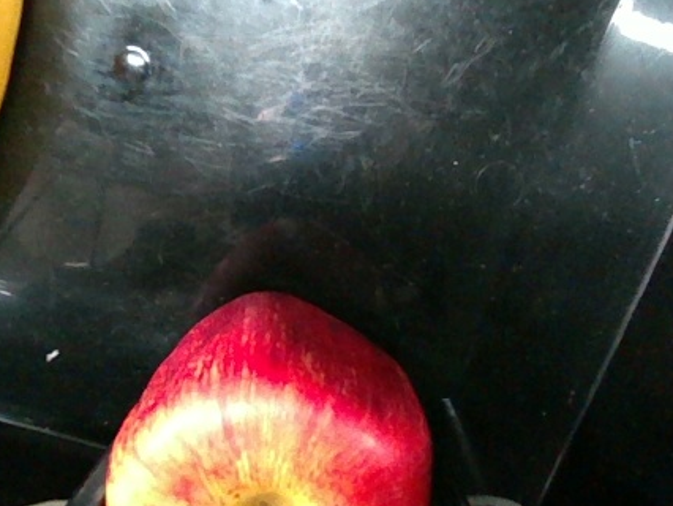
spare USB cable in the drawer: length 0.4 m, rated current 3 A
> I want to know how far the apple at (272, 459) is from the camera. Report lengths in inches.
4.7 inches
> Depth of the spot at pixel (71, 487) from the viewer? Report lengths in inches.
6.6 inches
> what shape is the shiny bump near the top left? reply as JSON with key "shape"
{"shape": "round"}
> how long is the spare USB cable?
0.4 m
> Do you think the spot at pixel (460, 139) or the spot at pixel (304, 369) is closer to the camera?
the spot at pixel (304, 369)
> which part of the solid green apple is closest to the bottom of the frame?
It's not green, it's red with yellow.
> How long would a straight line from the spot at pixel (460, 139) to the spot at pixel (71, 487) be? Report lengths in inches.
5.6 inches
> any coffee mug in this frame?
No, no mug in view.
